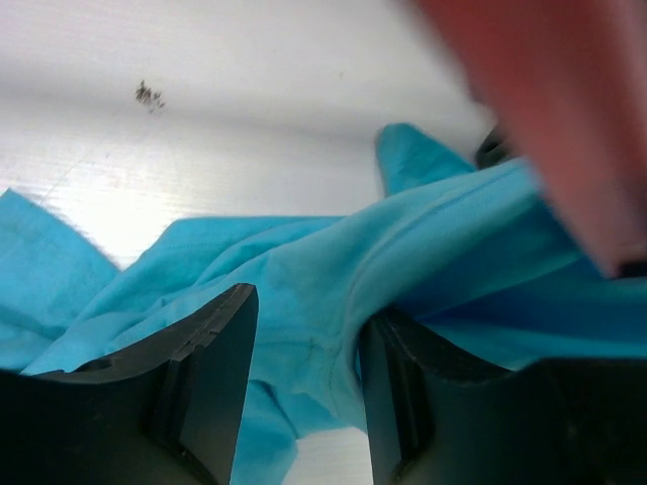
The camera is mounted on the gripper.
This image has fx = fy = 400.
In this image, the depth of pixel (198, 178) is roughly 10.2in.
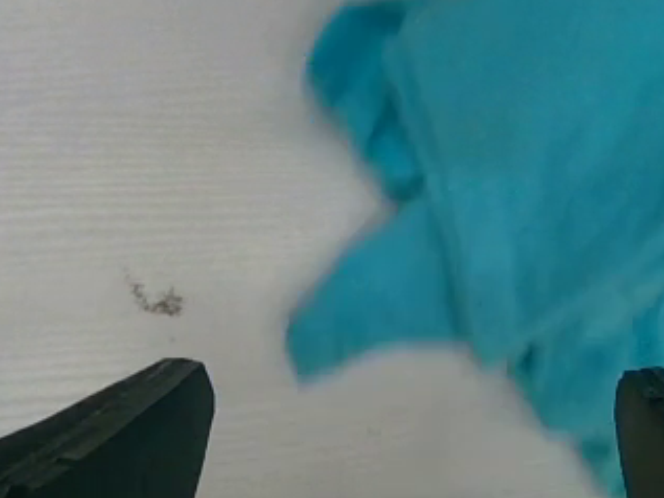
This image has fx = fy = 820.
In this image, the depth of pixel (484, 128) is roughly 9.6in.
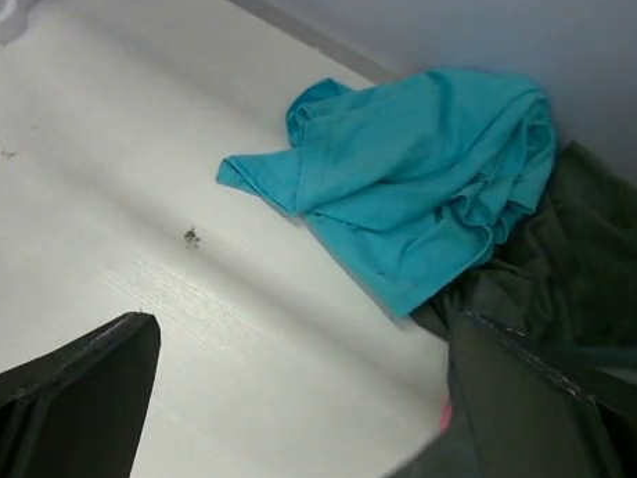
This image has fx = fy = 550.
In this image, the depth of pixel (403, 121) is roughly 21.2in.
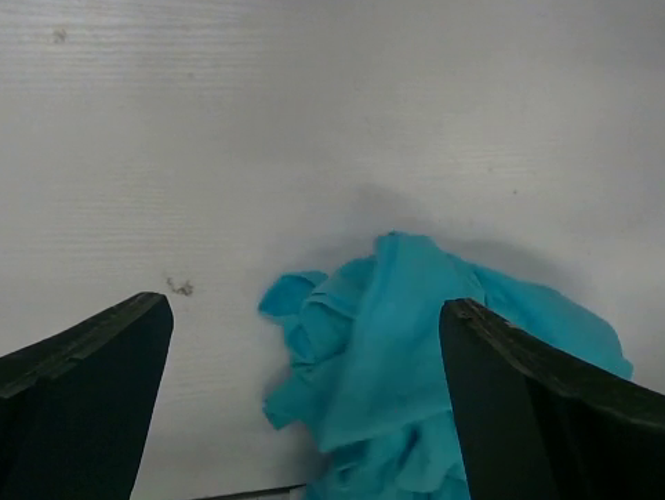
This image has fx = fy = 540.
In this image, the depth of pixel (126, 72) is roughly 12.3in.
